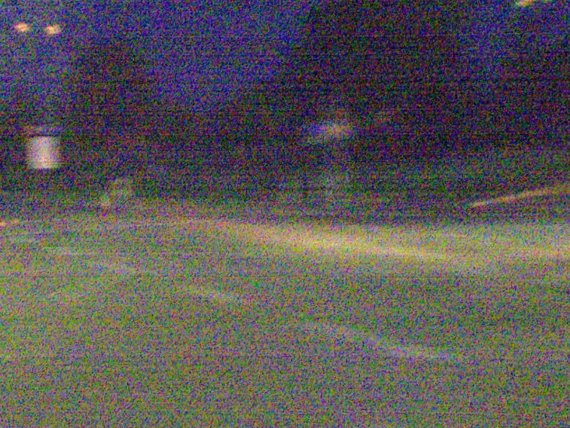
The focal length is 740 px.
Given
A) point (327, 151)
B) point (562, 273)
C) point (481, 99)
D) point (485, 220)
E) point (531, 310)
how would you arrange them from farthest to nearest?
point (327, 151)
point (481, 99)
point (485, 220)
point (562, 273)
point (531, 310)

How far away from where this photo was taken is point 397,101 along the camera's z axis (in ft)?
131

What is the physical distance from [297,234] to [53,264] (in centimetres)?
650

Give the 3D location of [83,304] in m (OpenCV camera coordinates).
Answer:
(-2.31, 0.99, 8.32)

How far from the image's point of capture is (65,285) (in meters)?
9.65

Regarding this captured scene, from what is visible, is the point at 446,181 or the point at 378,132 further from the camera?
the point at 378,132

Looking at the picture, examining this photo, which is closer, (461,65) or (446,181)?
(446,181)

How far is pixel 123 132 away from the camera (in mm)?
49008

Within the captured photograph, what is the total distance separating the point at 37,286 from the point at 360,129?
37.9 metres

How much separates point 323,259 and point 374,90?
27.5 meters

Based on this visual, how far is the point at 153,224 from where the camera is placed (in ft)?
66.8

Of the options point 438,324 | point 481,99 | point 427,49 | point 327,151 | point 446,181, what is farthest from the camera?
point 327,151

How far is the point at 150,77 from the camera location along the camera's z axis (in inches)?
1803

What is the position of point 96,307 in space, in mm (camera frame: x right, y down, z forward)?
(-2103, 1008, 8120)

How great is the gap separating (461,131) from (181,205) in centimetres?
1725

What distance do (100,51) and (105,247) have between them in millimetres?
34780

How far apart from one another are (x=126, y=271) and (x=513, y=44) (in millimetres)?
36987

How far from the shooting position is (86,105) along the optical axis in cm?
4491

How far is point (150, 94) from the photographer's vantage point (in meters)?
47.3

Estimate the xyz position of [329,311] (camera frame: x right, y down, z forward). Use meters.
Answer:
(0.44, 0.97, 7.81)

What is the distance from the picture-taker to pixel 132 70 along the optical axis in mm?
45555

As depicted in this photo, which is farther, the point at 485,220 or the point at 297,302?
the point at 485,220

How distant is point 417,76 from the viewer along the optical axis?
40.5 m
